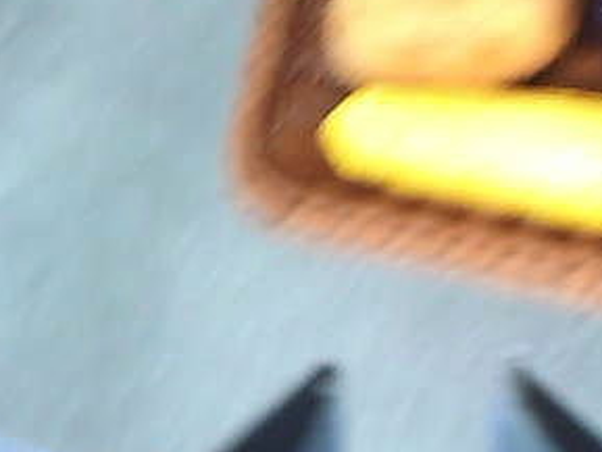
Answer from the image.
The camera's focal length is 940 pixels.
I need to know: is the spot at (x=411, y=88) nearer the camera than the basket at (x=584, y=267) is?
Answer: No.
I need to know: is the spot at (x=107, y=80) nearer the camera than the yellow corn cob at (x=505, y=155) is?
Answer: No.
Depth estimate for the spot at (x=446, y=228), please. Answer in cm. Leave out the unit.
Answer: 32
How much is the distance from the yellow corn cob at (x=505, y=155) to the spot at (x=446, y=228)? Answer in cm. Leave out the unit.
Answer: 3
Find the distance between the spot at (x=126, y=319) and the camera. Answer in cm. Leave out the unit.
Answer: 44
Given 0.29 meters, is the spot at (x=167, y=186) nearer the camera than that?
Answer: No.
